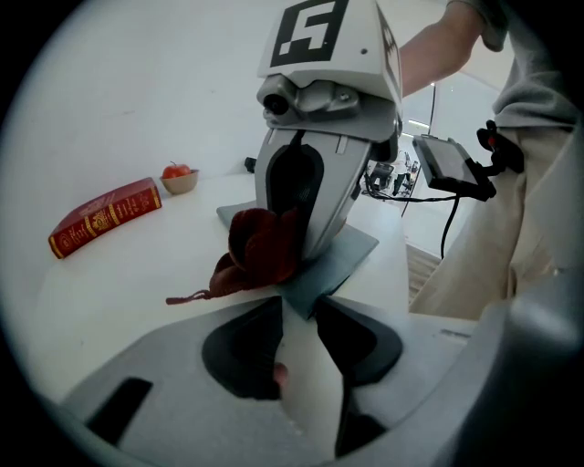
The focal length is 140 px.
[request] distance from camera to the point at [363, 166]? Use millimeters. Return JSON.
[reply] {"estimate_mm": 89}
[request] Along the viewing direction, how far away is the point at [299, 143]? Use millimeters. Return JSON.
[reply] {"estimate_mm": 113}
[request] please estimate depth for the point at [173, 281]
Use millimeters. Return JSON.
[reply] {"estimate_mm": 110}
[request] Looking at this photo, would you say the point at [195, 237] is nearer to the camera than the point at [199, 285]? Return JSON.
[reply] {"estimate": false}
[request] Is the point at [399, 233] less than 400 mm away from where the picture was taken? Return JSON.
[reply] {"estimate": true}
